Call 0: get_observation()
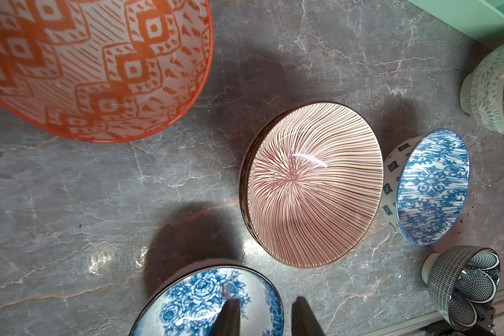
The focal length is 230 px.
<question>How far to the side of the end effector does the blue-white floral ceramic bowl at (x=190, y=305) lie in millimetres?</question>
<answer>Maybe 69 mm left.</answer>
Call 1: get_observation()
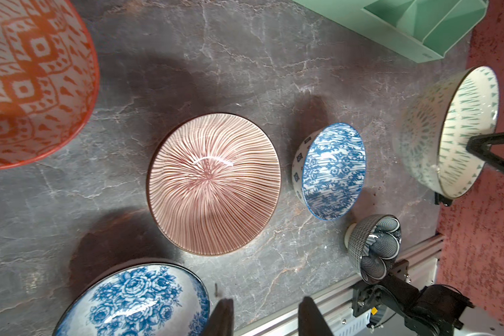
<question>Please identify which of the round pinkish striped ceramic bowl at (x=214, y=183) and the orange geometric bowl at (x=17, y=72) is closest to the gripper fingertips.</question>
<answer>Closest is the round pinkish striped ceramic bowl.</answer>
